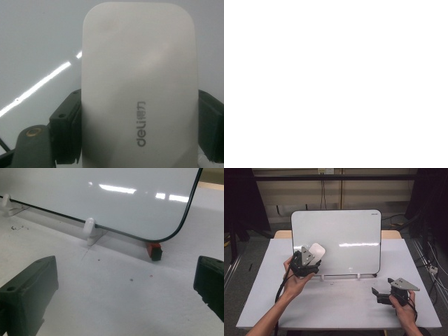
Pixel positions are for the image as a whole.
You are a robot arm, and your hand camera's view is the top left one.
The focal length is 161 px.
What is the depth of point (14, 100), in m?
0.13
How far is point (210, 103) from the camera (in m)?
0.08
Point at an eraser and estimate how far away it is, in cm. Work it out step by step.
Position in the image: (139, 92)
Opposite edges: (81, 89), (197, 89)
Size in the image = 197 - 81 = 116 px
True size ~ 6.2 cm
Depth = focal length * true size / size in the image = 161 * 6.2 / 116 = 8.6 cm
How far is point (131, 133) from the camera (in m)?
0.08
